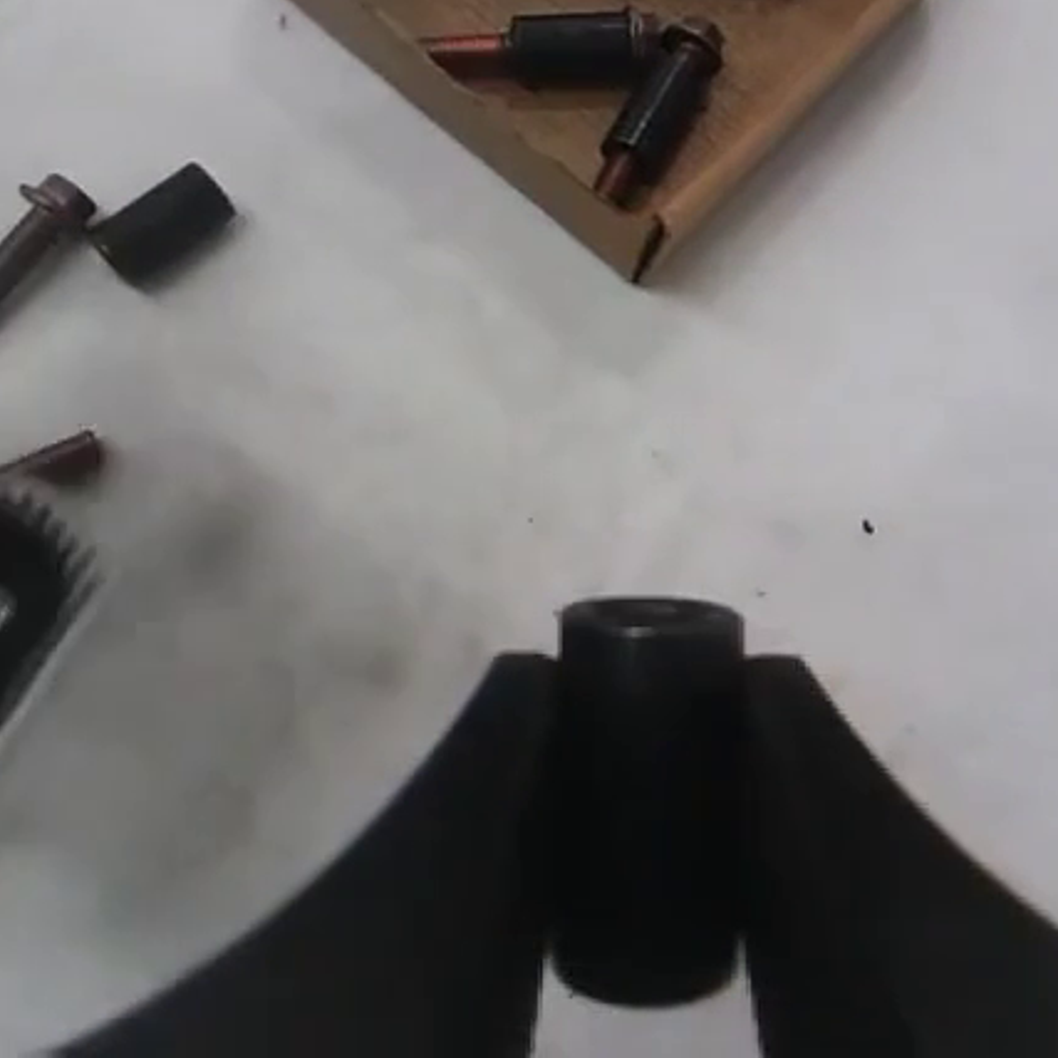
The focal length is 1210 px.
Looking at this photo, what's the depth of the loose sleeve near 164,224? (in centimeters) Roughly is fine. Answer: ~32cm
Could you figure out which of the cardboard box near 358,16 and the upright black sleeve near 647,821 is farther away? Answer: the cardboard box
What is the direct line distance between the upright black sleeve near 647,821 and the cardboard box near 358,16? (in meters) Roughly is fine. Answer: ~0.28m
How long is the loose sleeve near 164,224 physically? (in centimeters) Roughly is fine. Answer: ~3cm
